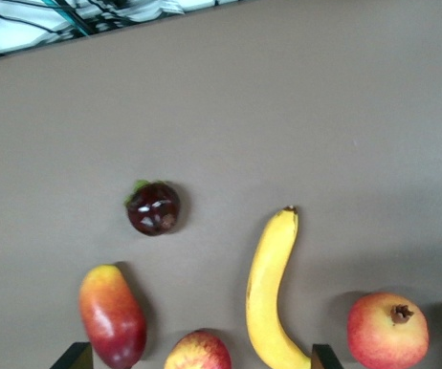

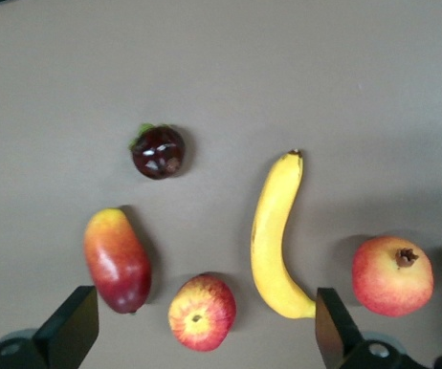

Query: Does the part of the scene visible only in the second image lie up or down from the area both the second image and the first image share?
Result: down
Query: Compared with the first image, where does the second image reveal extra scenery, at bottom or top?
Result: bottom
